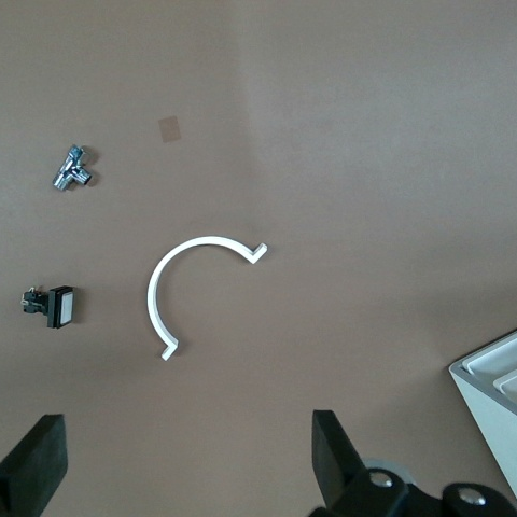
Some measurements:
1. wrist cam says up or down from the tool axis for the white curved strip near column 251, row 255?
up
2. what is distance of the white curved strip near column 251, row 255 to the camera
53.0 centimeters
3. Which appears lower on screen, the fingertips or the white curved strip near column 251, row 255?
the fingertips
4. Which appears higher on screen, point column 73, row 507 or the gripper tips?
the gripper tips
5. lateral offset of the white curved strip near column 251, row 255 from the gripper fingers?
5.2 centimeters right
